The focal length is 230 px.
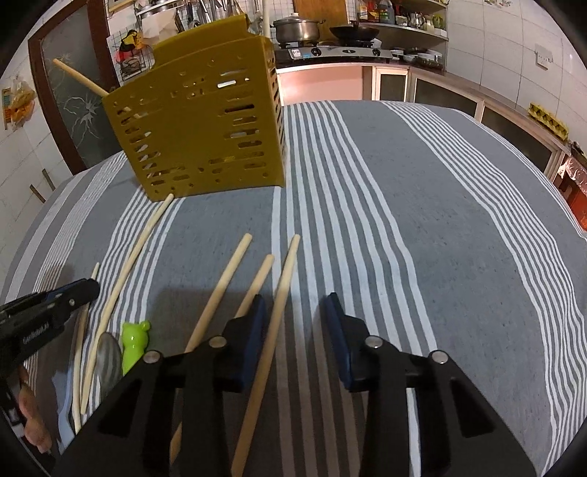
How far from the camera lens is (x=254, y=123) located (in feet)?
0.502

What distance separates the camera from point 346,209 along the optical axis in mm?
163

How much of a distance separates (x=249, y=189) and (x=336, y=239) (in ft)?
0.308

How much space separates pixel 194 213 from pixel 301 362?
148 mm

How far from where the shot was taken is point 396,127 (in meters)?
0.248

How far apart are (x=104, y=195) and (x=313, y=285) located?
32.1 cm

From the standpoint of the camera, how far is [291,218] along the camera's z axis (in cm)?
16.4

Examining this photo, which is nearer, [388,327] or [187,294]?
[388,327]

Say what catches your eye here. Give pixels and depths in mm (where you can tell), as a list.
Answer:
- pot (297, 29)
- yellow slotted holder (198, 128): 152 mm

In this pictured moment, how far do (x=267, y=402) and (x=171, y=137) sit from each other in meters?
0.200

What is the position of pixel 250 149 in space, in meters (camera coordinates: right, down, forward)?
(-0.036, -0.074, 0.170)

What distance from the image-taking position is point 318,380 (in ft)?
0.311

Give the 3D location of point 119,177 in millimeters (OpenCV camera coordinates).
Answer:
(-269, -99, 261)

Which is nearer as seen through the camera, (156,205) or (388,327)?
(388,327)

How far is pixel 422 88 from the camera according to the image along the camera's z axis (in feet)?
3.318

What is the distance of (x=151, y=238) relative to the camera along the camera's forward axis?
17.0 cm

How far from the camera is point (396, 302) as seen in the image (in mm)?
115
